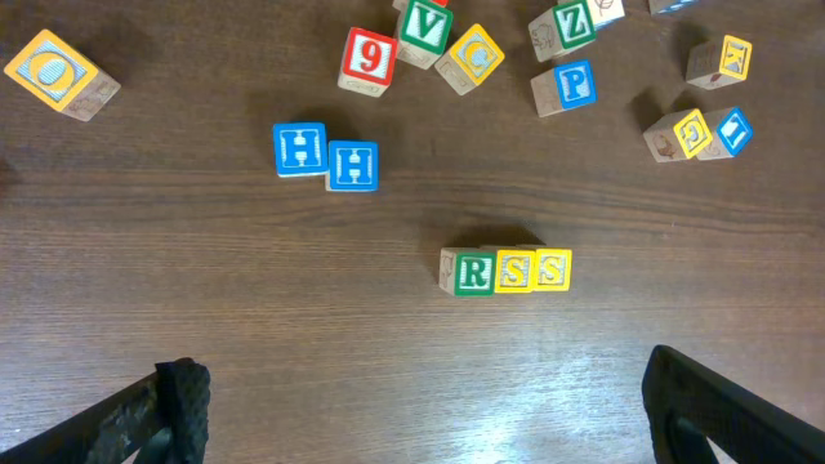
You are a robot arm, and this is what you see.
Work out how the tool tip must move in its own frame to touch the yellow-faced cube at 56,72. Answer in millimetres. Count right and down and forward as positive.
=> -185, -52, +158
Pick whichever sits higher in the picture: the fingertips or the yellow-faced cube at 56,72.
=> the yellow-faced cube at 56,72
